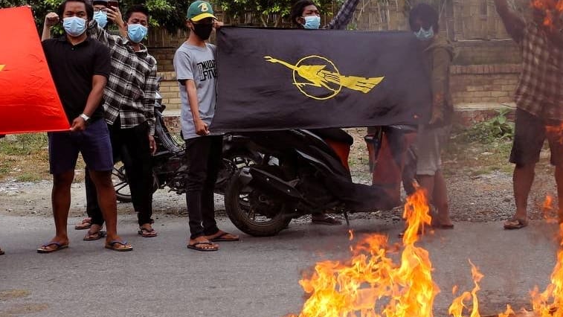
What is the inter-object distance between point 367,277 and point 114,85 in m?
3.62

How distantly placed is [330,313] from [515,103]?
2324mm

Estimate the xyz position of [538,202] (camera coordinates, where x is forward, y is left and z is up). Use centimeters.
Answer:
(620, -178, -30)

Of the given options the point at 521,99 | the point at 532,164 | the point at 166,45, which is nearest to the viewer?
the point at 521,99

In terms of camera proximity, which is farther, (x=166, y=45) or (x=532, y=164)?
(x=166, y=45)

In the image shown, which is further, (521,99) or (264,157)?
(264,157)

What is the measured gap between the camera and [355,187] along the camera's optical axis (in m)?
7.35

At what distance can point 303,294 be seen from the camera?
5435 millimetres

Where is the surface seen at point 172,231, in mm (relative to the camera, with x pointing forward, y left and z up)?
(7874, 974, -645)

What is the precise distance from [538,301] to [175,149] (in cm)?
470

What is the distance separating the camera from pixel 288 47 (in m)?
7.42

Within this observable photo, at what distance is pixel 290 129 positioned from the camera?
7.30m

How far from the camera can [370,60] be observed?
7.51m

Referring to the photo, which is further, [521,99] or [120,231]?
[120,231]

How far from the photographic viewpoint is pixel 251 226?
7.37m

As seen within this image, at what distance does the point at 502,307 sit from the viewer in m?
4.85

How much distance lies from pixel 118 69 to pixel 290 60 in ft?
4.73

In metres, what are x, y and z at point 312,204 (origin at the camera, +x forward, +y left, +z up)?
(7.31, -0.26, -0.38)

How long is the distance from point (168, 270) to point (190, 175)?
1082mm

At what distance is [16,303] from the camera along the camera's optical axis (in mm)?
5396

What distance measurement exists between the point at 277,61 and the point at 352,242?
1.62 meters

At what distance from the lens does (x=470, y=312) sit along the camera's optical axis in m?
4.74

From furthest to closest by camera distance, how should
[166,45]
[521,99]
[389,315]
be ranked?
1. [166,45]
2. [521,99]
3. [389,315]
